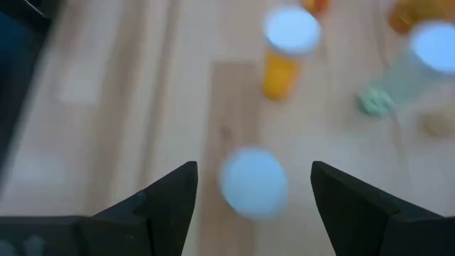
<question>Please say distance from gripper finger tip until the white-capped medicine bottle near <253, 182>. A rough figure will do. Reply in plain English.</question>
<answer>It's 2 cm.</answer>
